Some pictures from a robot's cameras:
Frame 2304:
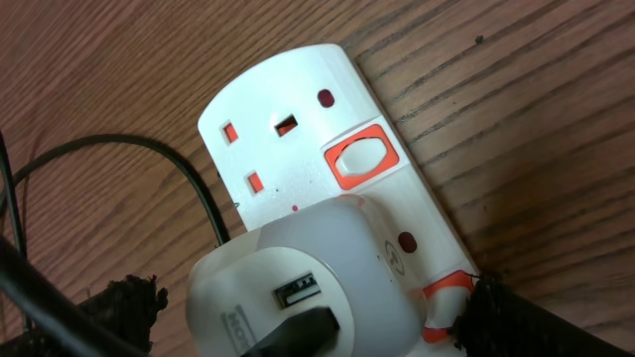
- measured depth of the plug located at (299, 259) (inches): 3.1
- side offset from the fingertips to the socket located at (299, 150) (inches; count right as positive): -0.2
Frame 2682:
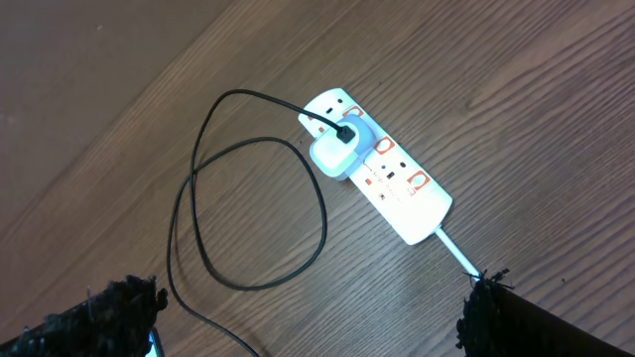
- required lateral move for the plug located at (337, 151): right
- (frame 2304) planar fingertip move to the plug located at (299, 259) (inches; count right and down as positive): -0.1, -0.8
